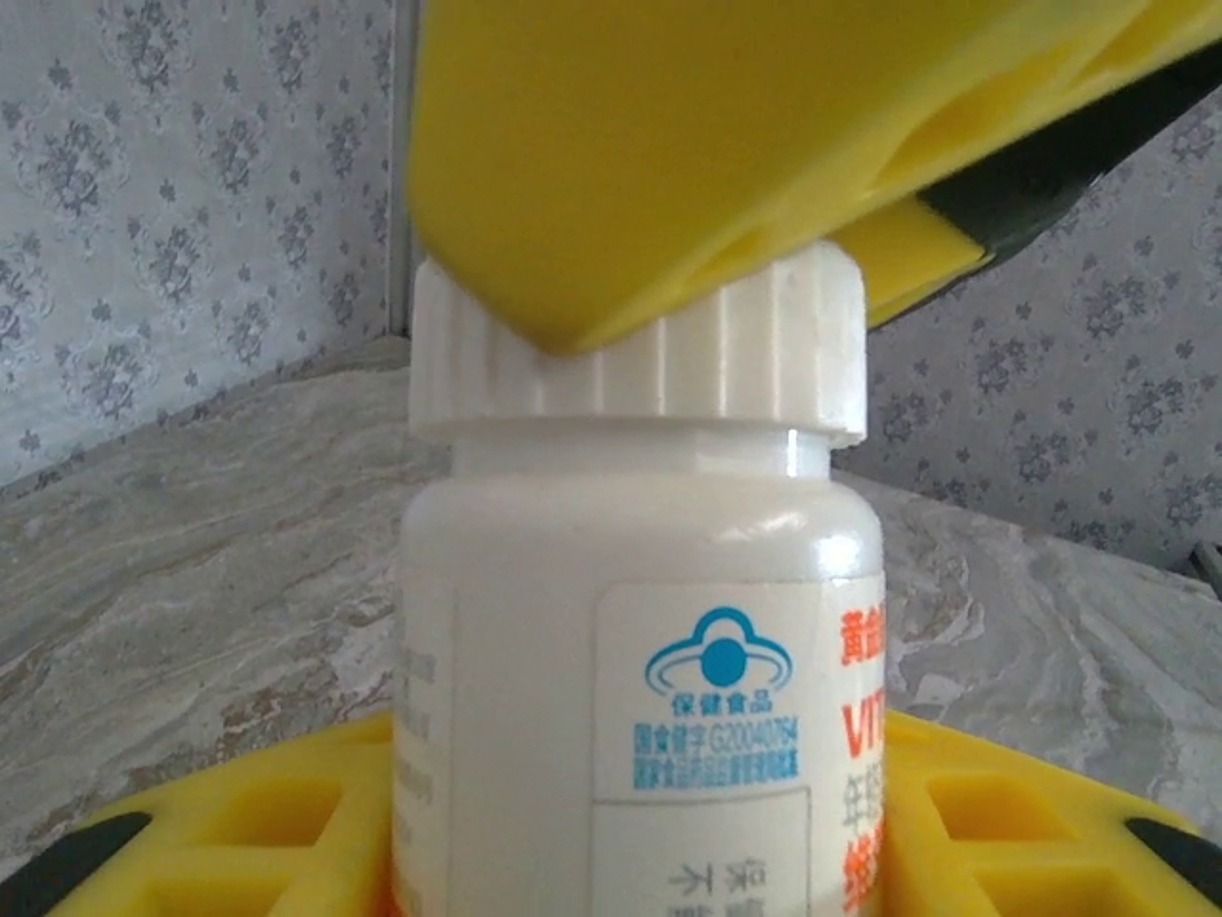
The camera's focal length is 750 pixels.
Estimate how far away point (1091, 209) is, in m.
0.544
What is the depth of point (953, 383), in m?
0.623
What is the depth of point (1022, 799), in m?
0.069
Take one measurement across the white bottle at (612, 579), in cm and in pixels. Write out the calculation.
True size ≈ 3.8 cm
Edge pixels: (401, 579), (883, 579)
Size in pixels = 883 - 401 = 482 px
